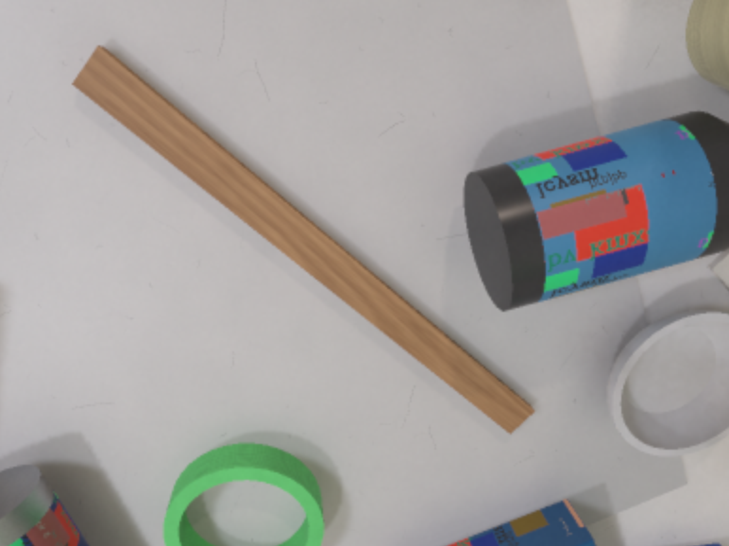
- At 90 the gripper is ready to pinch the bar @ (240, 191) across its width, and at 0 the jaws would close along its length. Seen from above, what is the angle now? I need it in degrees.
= 40
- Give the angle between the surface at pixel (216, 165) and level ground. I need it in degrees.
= 0
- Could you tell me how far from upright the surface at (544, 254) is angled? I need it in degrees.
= 89
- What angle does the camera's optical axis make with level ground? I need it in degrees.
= 71
